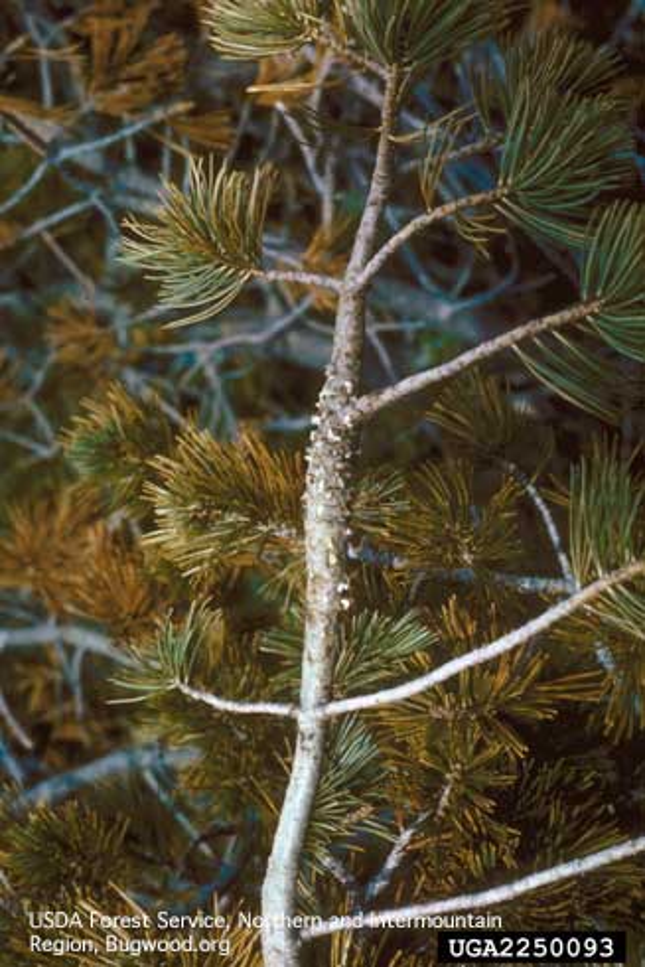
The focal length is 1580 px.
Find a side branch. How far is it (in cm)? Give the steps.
Position in the image: (468, 360)
Edge pixels: (350, 415), (598, 300)
Size in pixels = sqrt((598 - 350)^2 + (415 - 300)^2) = 273 px
Real size ≈ 13.0 cm
Depth = focal length * real size / size in pixels = 1580 * 13.0 / 273 = 75.2 cm
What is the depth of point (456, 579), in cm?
89.2
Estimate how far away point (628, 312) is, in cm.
72.1
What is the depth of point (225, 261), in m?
0.79
